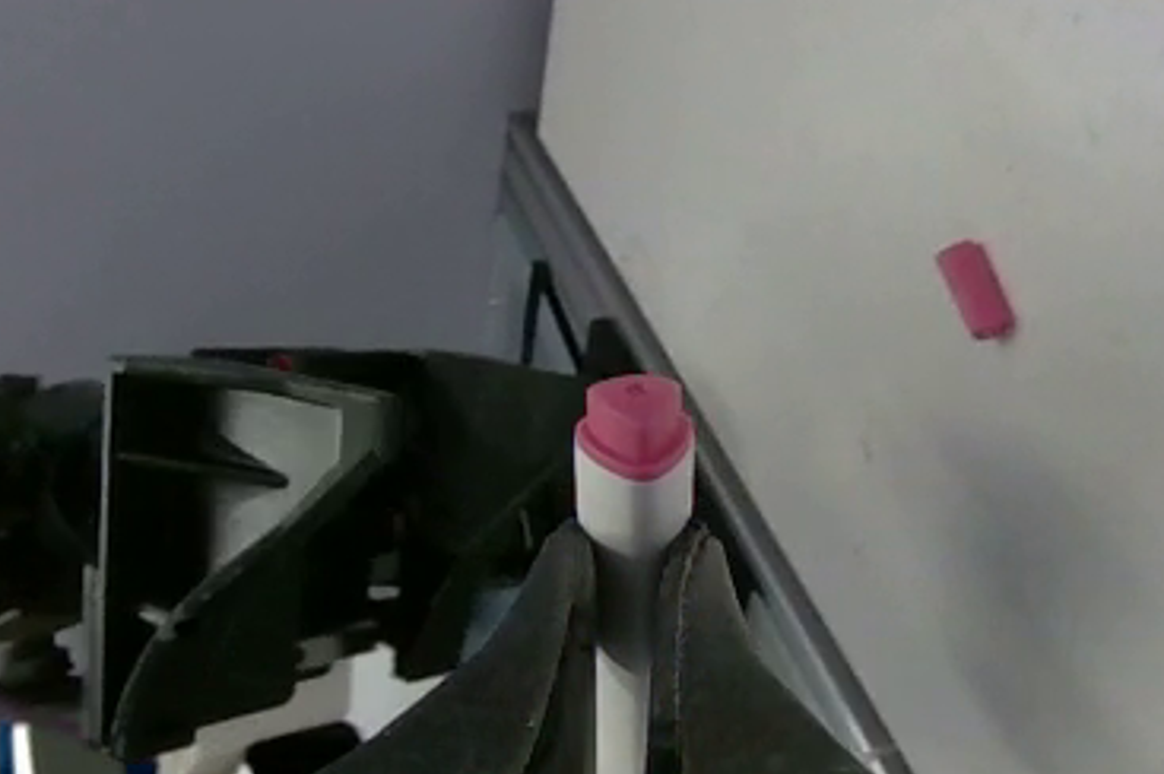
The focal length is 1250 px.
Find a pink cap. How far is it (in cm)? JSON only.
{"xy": [635, 426], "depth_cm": 13.6}
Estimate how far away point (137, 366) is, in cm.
28.9
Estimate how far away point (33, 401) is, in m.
0.371
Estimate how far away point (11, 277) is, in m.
0.755
